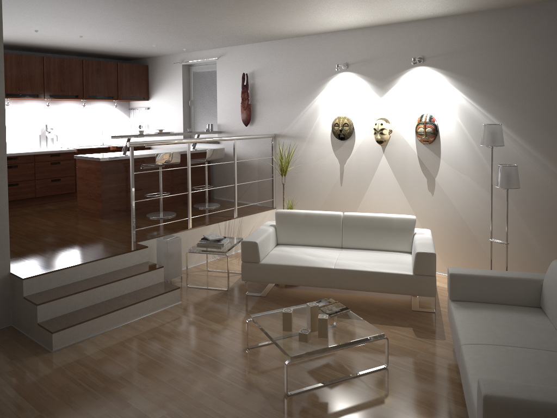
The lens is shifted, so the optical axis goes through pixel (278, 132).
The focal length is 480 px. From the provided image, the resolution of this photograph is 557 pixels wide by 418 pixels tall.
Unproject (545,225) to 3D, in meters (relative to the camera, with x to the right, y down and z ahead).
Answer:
(2.55, 0.89, 4.56)

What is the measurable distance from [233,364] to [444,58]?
3665 millimetres

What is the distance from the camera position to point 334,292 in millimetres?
4727

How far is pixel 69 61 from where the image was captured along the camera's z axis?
743 centimetres

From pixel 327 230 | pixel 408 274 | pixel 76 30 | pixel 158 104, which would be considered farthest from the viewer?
pixel 158 104

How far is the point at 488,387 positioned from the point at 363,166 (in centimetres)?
381

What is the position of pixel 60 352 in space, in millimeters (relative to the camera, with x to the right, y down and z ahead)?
(-1638, 1650, 3572)

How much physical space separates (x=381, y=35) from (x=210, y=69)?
3138 millimetres

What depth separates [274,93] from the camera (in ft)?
21.9

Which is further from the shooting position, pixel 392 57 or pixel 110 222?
pixel 110 222

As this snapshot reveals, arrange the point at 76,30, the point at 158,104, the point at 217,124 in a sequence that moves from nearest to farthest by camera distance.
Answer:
the point at 76,30
the point at 217,124
the point at 158,104

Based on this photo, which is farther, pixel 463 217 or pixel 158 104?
pixel 158 104

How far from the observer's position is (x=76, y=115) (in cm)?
819

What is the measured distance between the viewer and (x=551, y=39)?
4472 mm

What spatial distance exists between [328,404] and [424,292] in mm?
1552

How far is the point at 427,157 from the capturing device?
5285 millimetres

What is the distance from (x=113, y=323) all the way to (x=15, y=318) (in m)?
0.84

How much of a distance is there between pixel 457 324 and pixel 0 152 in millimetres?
3763

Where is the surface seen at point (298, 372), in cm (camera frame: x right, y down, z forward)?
(14, 165, 328)

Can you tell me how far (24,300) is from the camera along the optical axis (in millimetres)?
3884

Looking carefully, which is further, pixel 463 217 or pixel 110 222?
pixel 110 222

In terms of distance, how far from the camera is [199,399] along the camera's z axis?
2.97 metres

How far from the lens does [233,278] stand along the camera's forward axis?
16.9 feet
